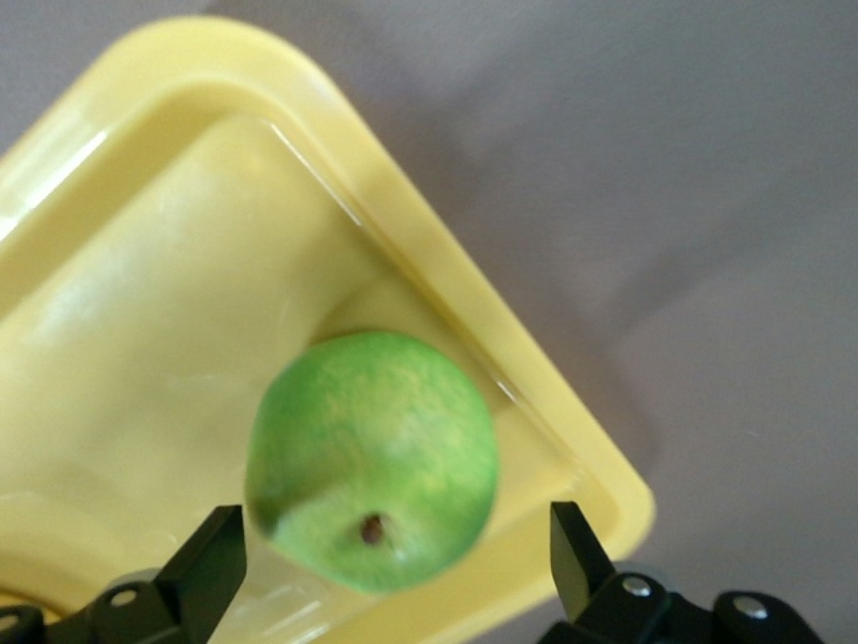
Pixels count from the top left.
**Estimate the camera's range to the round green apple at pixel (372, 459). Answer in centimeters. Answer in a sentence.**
The distance between the lens and the round green apple at pixel (372, 459) is 14.0 cm.

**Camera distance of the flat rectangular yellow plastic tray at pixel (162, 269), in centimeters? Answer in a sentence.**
The flat rectangular yellow plastic tray at pixel (162, 269) has a depth from the camera of 17.1 cm.

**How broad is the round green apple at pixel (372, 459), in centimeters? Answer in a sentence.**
The width of the round green apple at pixel (372, 459) is 7.8 cm.

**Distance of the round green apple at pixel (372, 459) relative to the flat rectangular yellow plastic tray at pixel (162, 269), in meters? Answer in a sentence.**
The direct distance between the flat rectangular yellow plastic tray at pixel (162, 269) and the round green apple at pixel (372, 459) works out to 0.096 m.

